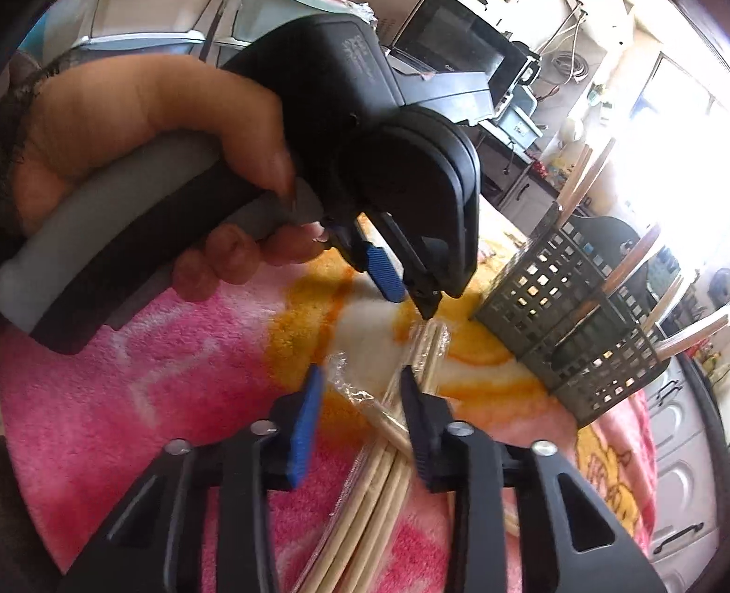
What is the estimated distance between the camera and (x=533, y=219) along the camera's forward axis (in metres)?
1.358

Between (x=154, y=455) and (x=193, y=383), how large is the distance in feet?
0.120

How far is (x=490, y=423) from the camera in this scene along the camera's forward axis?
0.158 metres

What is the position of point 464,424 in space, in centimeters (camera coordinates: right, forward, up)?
(3.1, 7.8, -3.9)

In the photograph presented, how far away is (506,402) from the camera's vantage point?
0.178 meters

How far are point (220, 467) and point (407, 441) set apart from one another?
0.273 feet

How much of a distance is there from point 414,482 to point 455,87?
0.168 metres

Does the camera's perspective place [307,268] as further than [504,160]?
No

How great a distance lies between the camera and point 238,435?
7.1 centimetres

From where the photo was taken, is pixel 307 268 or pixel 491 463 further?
pixel 307 268

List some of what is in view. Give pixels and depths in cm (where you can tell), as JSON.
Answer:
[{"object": "microwave", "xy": [454, 51]}, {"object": "pack", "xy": [428, 332], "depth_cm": 18.5}, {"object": "basket", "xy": [576, 332], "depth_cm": 18.4}]

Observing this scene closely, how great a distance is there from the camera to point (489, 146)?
4.703ft

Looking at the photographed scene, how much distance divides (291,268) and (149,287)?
0.113 meters

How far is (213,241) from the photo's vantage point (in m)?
0.071

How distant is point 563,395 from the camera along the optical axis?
205 millimetres

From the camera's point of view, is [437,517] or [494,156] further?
[494,156]

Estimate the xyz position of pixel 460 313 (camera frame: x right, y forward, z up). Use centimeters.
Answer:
(7.8, 22.7, -1.4)

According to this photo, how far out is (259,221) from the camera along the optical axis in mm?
81
